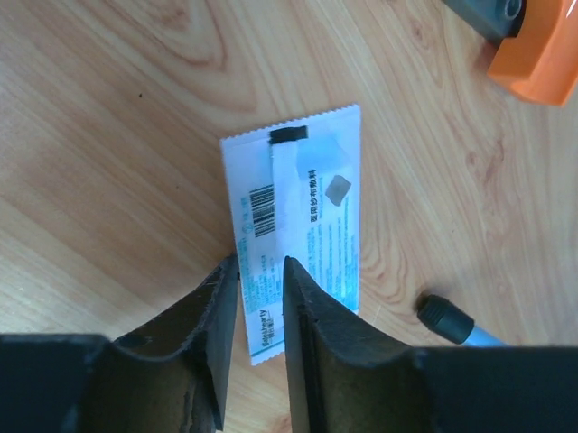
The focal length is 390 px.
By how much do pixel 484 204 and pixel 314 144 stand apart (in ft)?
0.41

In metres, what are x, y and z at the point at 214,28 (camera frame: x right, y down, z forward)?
(-0.023, -0.057, 0.117)

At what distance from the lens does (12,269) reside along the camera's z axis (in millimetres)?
111

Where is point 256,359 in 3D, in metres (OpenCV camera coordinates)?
(-0.015, 0.065, 0.176)

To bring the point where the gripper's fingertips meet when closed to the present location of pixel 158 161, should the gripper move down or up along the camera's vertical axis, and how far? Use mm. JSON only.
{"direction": "up", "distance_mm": 37}

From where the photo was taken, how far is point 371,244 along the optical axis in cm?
18.8

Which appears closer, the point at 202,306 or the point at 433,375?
the point at 433,375

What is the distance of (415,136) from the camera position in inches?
6.94

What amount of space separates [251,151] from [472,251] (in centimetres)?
16.1

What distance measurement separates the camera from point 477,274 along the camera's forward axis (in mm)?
248

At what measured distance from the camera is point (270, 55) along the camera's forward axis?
12.9 centimetres

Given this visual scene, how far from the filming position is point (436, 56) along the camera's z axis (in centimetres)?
16.5

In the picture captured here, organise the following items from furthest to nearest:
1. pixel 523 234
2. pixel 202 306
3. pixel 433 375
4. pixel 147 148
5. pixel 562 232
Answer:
pixel 562 232 → pixel 523 234 → pixel 147 148 → pixel 202 306 → pixel 433 375

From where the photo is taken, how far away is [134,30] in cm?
10.6

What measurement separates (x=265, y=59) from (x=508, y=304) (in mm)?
253

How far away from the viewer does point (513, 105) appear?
203 mm

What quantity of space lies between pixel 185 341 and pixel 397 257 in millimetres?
149

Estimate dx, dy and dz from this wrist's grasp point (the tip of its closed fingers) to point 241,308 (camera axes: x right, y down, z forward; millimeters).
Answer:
(-8, 19, 12)

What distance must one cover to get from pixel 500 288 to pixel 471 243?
0.203ft

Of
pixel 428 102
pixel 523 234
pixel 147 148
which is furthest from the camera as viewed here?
pixel 523 234

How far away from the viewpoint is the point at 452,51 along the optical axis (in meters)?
0.17

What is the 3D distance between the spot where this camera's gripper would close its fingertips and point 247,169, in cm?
3.7

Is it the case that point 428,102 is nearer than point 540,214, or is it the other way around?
point 428,102

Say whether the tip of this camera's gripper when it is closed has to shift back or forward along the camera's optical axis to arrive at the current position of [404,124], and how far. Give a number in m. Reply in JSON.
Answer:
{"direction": "forward", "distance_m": 0.021}

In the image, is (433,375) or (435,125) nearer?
(433,375)

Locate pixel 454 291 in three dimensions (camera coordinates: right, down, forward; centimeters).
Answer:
(9.9, 4.6, 24.2)

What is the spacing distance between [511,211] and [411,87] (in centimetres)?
12.1
